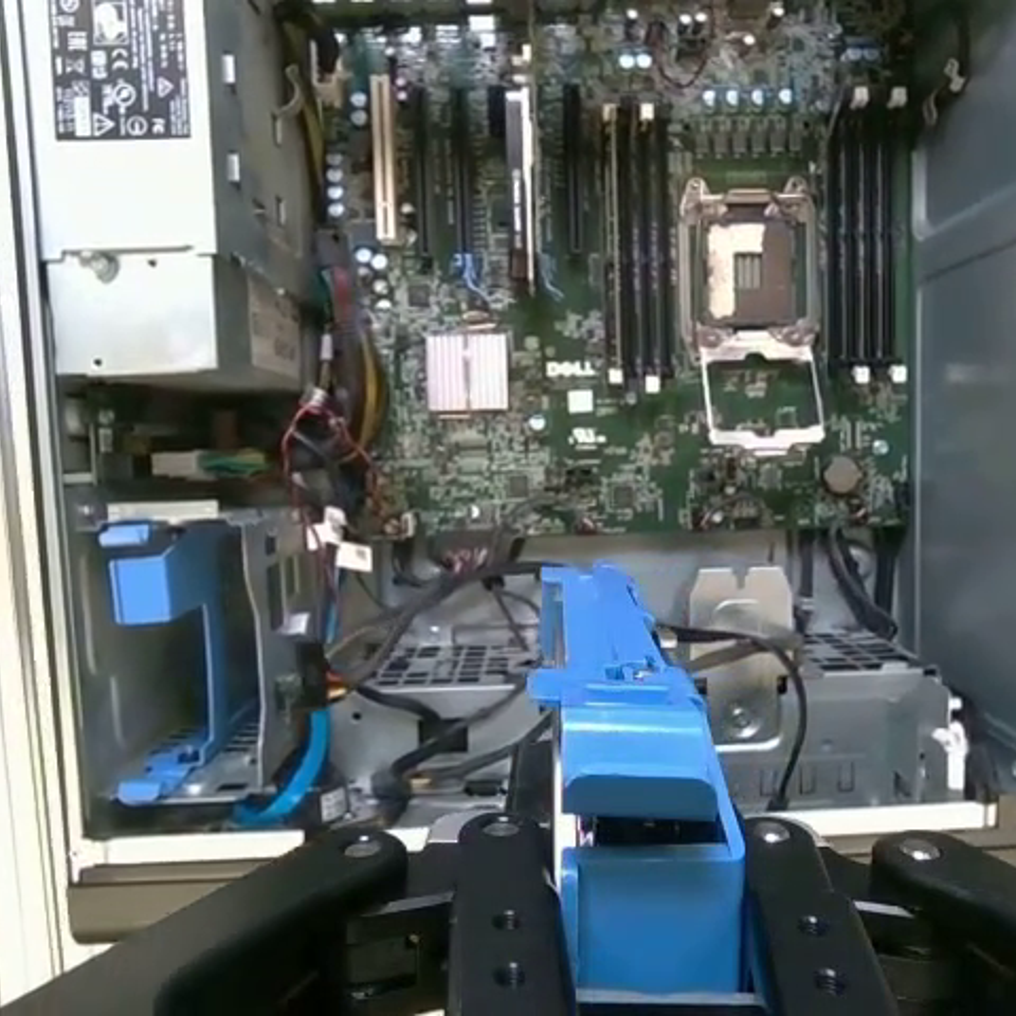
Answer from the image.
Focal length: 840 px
[INFO] width of the square silver processor chip near 464,360 in scene: 4.5 cm
[INFO] the square silver processor chip near 464,360/the blue bracket near 652,911 farther from lens: the square silver processor chip
[INFO] range to the motherboard: 46.7 cm
